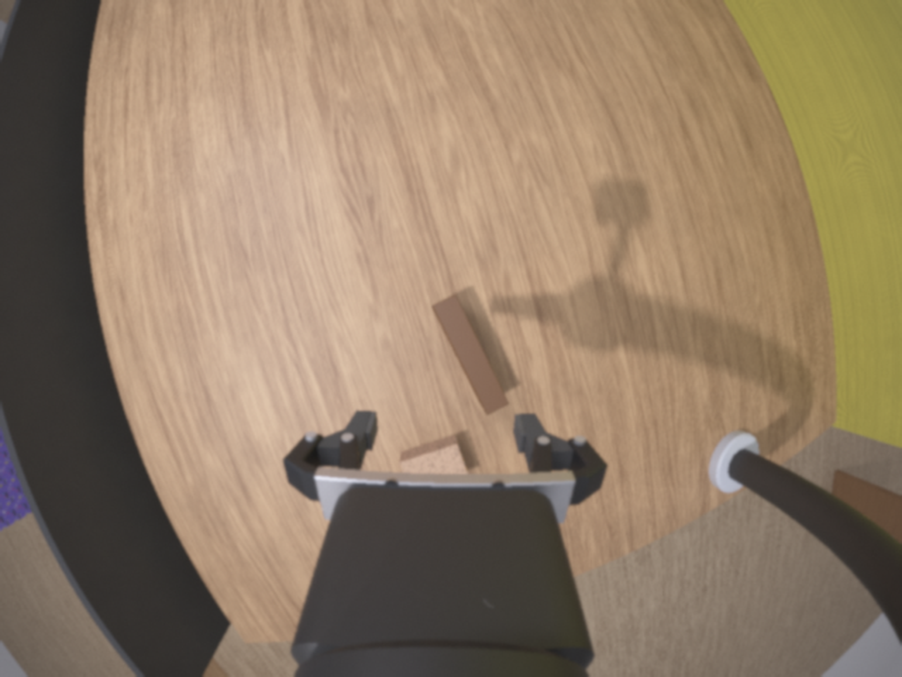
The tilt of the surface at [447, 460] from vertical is 90°.
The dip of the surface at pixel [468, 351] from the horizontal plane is 0°.
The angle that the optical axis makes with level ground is 84°.
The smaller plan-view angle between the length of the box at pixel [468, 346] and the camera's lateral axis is 63°.
